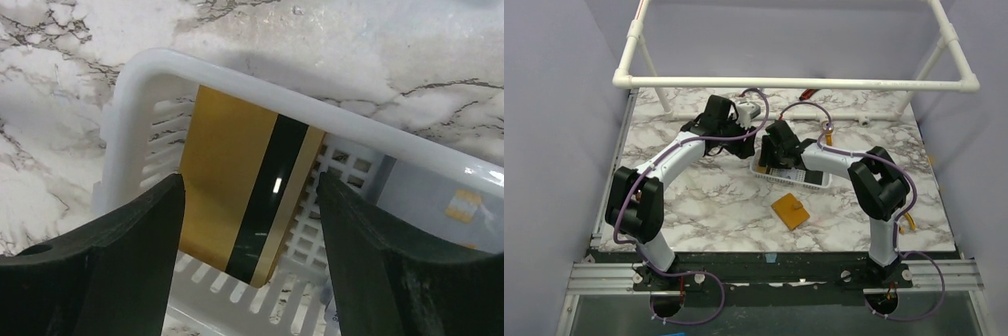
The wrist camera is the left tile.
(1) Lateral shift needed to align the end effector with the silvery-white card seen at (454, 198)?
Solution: 7 centimetres right, roughly.
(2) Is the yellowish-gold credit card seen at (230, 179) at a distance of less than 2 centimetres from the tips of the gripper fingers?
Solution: yep
